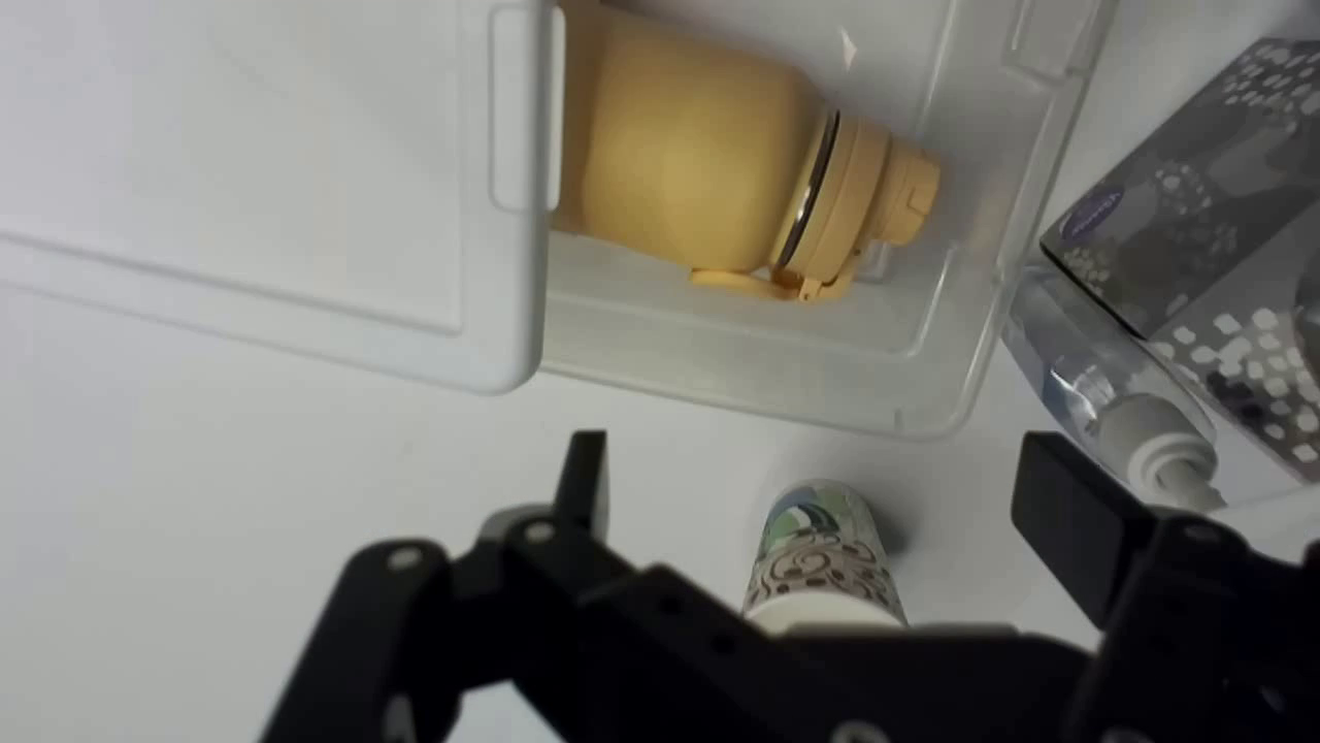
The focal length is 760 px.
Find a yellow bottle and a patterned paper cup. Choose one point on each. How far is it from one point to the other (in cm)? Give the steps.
Yellow bottle: pixel (702, 150), depth ≈ 26.8 cm
Patterned paper cup: pixel (822, 558), depth ≈ 32.8 cm
Offset in the image plane ≈ 16.9 cm
Depth offset = 32.8 - 26.8 = 6.0 cm
Straight-line distance = √(offset in the image plane² + depth offset²) = √(16.9² + 6.0²) = 17.9 cm
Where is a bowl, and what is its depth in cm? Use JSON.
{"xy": [783, 365], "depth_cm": 38.8}
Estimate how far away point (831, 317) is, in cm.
37.3
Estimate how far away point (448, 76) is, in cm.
24.6
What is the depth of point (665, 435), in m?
0.42
